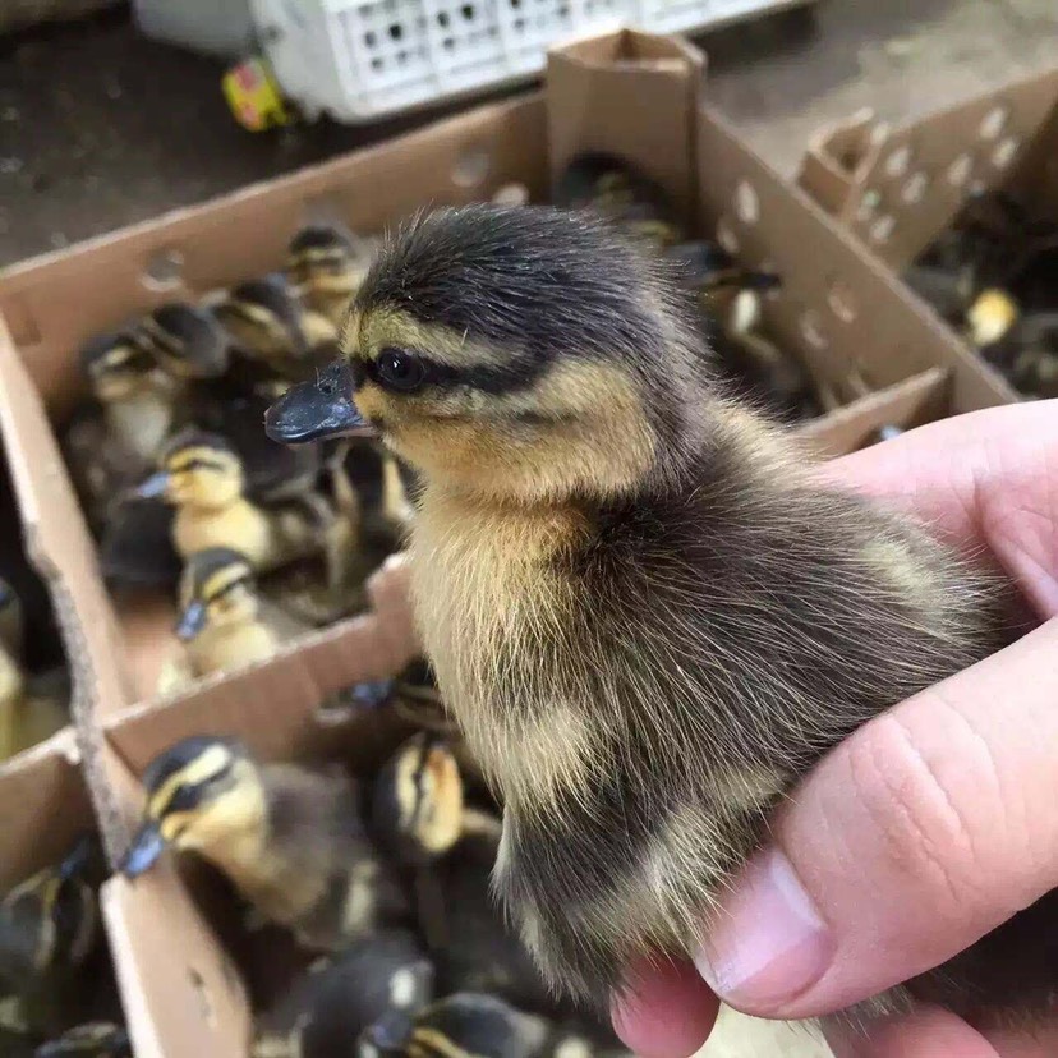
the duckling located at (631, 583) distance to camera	16.2 centimeters.
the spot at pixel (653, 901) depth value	16.8 centimeters.
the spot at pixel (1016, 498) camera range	20.4 centimeters.
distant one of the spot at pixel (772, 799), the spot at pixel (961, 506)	The spot at pixel (961, 506).
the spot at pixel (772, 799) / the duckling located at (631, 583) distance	2.6 centimeters.
